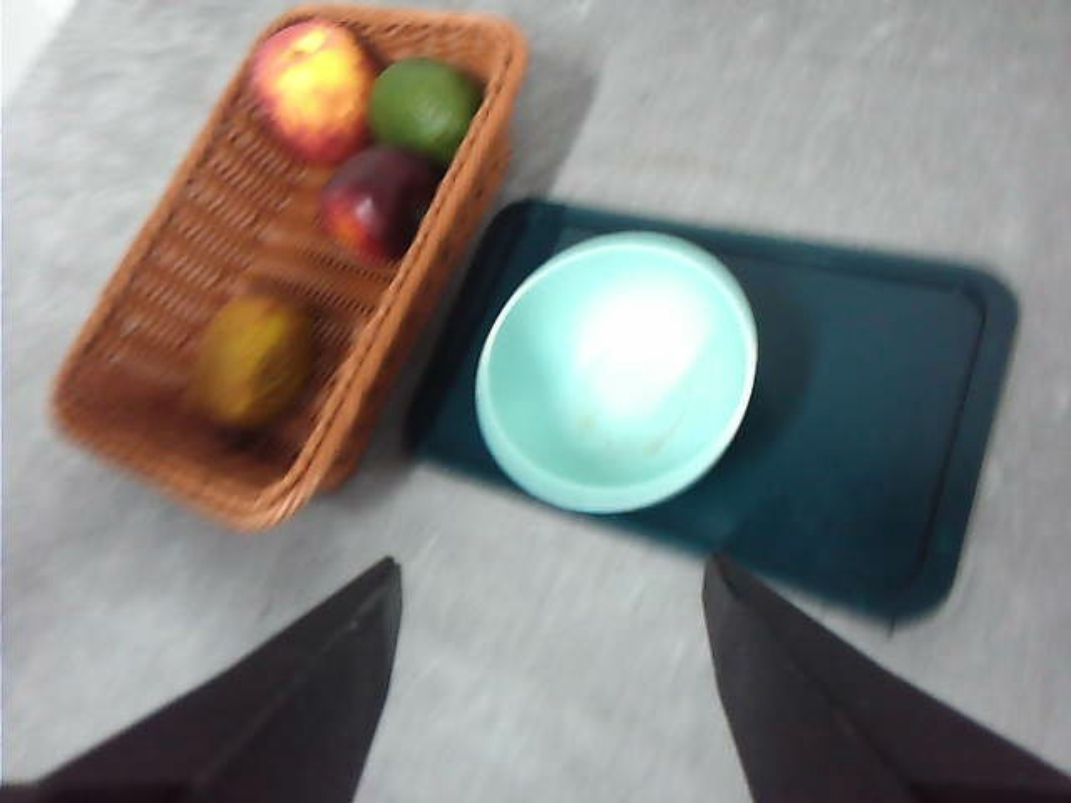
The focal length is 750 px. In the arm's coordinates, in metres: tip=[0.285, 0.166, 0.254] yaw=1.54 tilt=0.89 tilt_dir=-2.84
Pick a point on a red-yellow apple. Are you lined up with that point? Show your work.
Red-yellow apple: at (313, 87)
Going straight down, the gripper lands at: (752, 696)
Error right in the image ≈ -0.195 m
Error up in the image ≈ 0.320 m
Image right, in the arm's axes = (cos(yaw), sin(yaw)) = (cos(1.54), sin(1.54)) = (0.031, 1.000)
Image up, in the arm's axes = (-sin(yaw), cos(yaw)) = (-1.000, 0.031)
Move = error right · image right + error up · image up = -0.195 · (0.031, 1.000) + 0.320 · (-1.000, 0.031) = (-0.326, -0.185) m
Target = tip + move = (0.285, 0.166) + (-0.326, -0.185) = (-0.041, -0.019) m
Length of the move = √((-0.326)² + (-0.185)²) = 0.375 m
Lined up (within 0.02 m)? 0.375 ≥ 0.02, so no
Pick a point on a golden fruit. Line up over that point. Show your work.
Golden fruit: at (253, 355)
Going straight down, the gripper lands at: (752, 696)
Error right in the image ≈ -0.224 m
Error up in the image ≈ 0.164 m
Image right, in the arm's axes = (cos(yaw), sin(yaw)) = (cos(1.54), sin(1.54)) = (0.031, 1.000)
Image up, in the arm's axes = (-sin(yaw), cos(yaw)) = (-1.000, 0.031)
Move = error right · image right + error up · image up = -0.224 · (0.031, 1.000) + 0.164 · (-1.000, 0.031) = (-0.171, -0.219) m
Target = tip + move = (0.285, 0.166) + (-0.171, -0.219) = (0.114, -0.053) m
Length of the move = √((-0.171)² + (-0.219)²) = 0.278 m
Lined up before moving (within 0.02 m)? 0.278 ≥ 0.02, so no
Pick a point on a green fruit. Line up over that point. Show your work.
Green fruit: at (422, 104)
Going straight down, the gripper lands at: (752, 696)
Error right in the image ≈ -0.129 m
Error up in the image ≈ 0.295 m
Image right, in the arm's axes = (cos(yaw), sin(yaw)) = (cos(1.54), sin(1.54)) = (0.031, 1.000)
Image up, in the arm's axes = (-sin(yaw), cos(yaw)) = (-1.000, 0.031)
Move = error right · image right + error up · image up = -0.129 · (0.031, 1.000) + 0.295 · (-1.000, 0.031) = (-0.299, -0.120) m
Target = tip + move = (0.285, 0.166) + (-0.299, -0.120) = (-0.014, 0.046) m
Length of the move = √((-0.299)² + (-0.120)²) = 0.322 m
Lined up before moving (within 0.02 m)? 0.322 ≥ 0.02, so no
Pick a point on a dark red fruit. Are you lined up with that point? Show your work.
Dark red fruit: at (380, 199)
Going straight down, the gripper lands at: (752, 696)
Error right in the image ≈ -0.151 m
Error up in the image ≈ 0.239 m
Image right, in the arm's axes = (cos(yaw), sin(yaw)) = (cos(1.54), sin(1.54)) = (0.031, 1.000)
Image up, in the arm's axes = (-sin(yaw), cos(yaw)) = (-1.000, 0.031)
Move = error right · image right + error up · image up = -0.151 · (0.031, 1.000) + 0.239 · (-1.000, 0.031) = (-0.244, -0.144) m
Target = tip + move = (0.285, 0.166) + (-0.244, -0.144) = (0.041, 0.022) m
Length of the move = √((-0.244)² + (-0.144)²) = 0.283 m
Lined up (within 0.02 m)? 0.283 ≥ 0.02, so no
